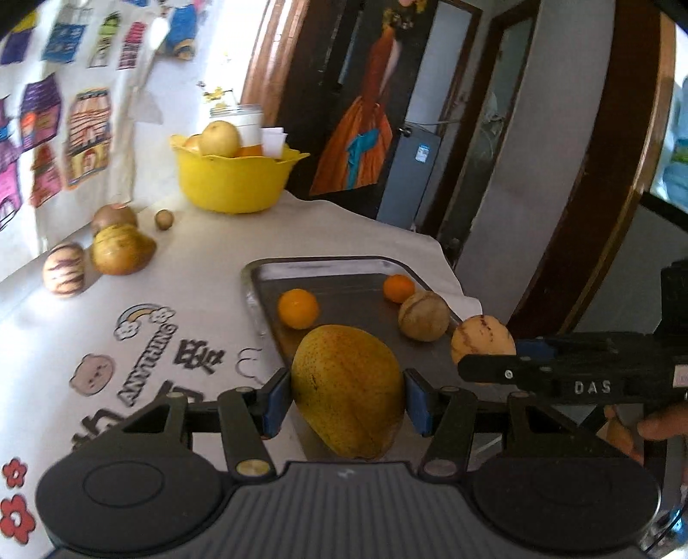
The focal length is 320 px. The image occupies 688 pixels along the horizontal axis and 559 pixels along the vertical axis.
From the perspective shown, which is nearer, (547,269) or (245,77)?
(245,77)

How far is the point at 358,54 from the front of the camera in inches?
28.05

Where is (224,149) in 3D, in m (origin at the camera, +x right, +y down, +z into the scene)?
(-0.149, -0.181, 0.338)

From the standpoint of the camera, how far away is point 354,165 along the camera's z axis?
1.059 m

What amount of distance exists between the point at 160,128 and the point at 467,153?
2.208 metres

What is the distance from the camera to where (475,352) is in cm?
20.2

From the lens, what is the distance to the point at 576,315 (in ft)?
2.255

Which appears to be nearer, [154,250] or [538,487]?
[538,487]

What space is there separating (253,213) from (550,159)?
111.3 cm

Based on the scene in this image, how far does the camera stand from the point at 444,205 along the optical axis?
7.509 feet

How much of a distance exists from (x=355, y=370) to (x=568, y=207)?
3.231 feet

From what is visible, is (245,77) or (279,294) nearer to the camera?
(279,294)

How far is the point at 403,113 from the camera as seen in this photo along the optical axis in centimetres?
124.7

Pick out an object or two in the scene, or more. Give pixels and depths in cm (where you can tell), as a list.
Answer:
- striped melon (63, 269)
- small round fruit (164, 219): 34.5 cm
- tan round fruit (424, 316): 27.8 cm
- brown fruit (114, 217)
- yellow bowl (232, 181): 37.8 cm
- metal tray (344, 267): 36.6 cm

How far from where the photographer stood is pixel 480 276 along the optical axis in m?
1.421

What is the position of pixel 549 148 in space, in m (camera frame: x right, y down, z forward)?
(0.789, -0.583, 0.955)

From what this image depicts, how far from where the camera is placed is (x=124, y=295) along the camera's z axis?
0.238 m

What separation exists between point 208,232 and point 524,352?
37.4 cm
